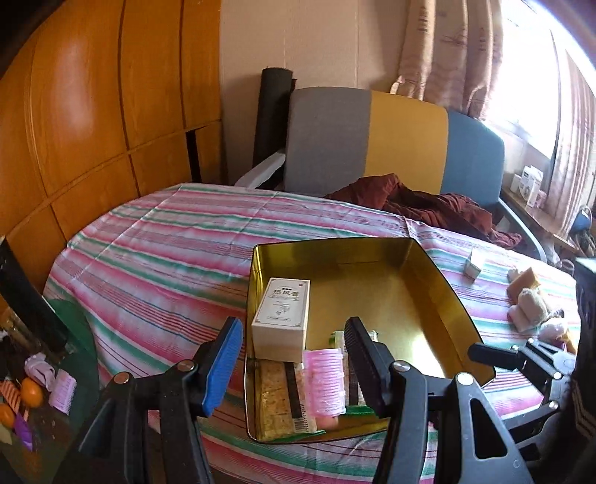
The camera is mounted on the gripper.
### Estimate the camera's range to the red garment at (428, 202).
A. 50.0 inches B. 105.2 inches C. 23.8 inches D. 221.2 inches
C

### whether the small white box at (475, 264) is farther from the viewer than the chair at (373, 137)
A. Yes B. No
B

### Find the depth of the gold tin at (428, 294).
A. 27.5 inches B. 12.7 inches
B

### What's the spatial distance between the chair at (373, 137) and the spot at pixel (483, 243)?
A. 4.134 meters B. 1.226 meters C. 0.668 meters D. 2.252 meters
C

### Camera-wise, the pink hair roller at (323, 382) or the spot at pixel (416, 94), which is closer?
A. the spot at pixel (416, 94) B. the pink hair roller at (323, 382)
B

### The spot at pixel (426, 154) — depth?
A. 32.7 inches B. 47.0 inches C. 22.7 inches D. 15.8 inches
A

